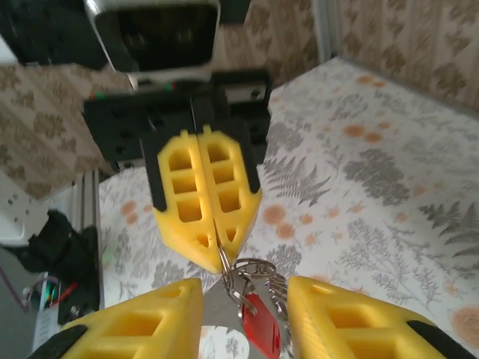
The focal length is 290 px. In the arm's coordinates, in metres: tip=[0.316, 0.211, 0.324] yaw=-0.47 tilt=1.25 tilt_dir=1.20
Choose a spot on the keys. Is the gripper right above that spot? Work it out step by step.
Keys: pixel (262, 325)
Spot straight below the gripper: (284, 349)
Error right in the image ≈ -0.008 m
Error up in the image ≈ 0.008 m
Image right, in the arm's axes = (cos(yaw), sin(yaw)) = (cos(-0.47), sin(-0.47)) = (0.892, -0.453)
Image up, in the arm's axes = (-sin(yaw), cos(yaw)) = (0.453, 0.892)
Move = error right * image right + error up * image up = -0.008 * (0.892, -0.453) + 0.008 * (0.453, 0.892) = (-0.004, 0.011) m
Goal = tip + move = (0.316, 0.211) + (-0.004, 0.011) = (0.312, 0.222) m
Distance to move = sqrt((-0.004)^2 + 0.011^2) = 0.012 m
Lined up (within 0.02 m)? 0.012 < 0.02, so yes
